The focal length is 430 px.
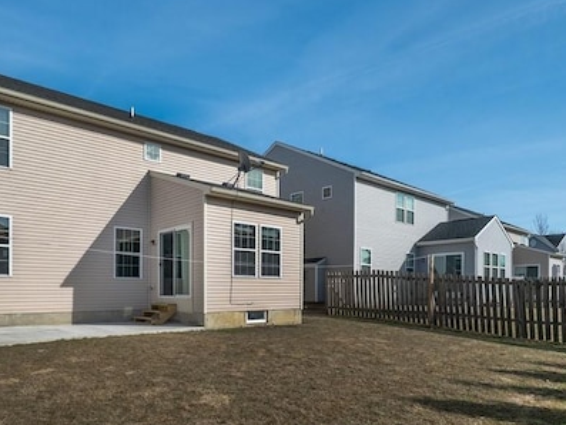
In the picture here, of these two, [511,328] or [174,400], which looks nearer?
[174,400]

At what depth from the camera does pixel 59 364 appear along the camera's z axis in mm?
6661

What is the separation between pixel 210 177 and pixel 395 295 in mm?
7759

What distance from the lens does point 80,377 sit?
19.5ft

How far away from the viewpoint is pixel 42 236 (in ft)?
38.2

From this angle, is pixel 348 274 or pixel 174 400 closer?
pixel 174 400

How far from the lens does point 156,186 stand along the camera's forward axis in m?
13.9

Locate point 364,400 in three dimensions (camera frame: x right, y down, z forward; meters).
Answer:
(1.01, 2.35, 5.28)

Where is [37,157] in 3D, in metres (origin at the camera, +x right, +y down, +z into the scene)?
(-6.83, -1.50, 11.84)

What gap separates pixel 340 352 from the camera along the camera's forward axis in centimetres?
830

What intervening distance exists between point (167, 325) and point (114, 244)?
10.9ft

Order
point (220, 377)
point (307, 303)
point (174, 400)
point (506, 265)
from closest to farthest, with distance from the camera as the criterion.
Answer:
point (174, 400)
point (220, 377)
point (307, 303)
point (506, 265)

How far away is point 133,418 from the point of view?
435 cm

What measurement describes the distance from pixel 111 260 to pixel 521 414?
11355 mm

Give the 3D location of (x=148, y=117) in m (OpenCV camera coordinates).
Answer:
(-5.51, -3.83, 17.73)

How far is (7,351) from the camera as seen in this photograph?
757cm

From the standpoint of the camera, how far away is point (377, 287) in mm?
15079

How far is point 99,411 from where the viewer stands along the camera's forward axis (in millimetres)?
4541

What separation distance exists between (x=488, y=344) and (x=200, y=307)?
7215 millimetres

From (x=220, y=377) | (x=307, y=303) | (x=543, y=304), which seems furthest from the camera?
(x=307, y=303)

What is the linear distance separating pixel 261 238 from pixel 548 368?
25.5ft

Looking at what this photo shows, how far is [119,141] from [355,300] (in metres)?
9.79

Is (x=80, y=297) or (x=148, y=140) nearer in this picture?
(x=80, y=297)
